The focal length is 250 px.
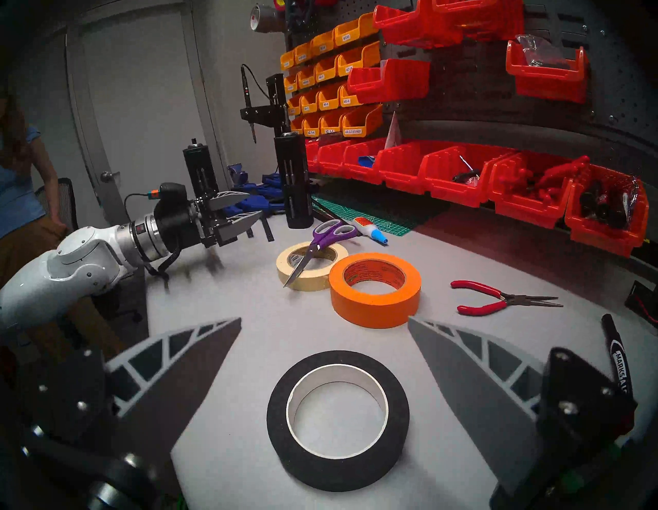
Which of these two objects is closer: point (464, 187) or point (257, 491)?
point (257, 491)

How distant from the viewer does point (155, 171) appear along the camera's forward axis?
1.958 m

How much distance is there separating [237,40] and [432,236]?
172.4 cm

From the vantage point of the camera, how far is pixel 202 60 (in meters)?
1.848

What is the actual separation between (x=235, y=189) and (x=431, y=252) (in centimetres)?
55.2

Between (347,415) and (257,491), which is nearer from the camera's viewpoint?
(257,491)

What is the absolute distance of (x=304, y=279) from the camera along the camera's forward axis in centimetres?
35.1

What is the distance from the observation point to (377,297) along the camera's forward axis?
27.9 centimetres

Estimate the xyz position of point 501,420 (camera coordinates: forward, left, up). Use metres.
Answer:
(0.055, -0.047, -0.044)

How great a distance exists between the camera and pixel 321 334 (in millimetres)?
288

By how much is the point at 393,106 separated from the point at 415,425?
666mm

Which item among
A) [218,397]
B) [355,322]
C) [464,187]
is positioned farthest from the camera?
[464,187]

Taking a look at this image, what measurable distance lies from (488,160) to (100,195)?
2.520m

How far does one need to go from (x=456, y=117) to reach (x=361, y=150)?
0.215 metres

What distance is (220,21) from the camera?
1.413 m

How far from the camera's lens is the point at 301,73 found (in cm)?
73.7

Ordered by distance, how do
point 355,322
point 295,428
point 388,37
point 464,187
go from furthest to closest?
point 388,37 > point 464,187 > point 355,322 > point 295,428

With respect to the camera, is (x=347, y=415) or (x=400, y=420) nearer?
(x=400, y=420)

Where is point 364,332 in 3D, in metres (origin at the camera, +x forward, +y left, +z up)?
(0.284, -0.046, -0.092)

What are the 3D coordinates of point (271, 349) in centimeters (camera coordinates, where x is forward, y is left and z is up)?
(27.5, 6.0, -10.8)

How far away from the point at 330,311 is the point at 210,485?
0.216 meters

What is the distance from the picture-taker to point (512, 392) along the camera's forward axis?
5.4 cm

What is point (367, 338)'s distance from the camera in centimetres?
27.6
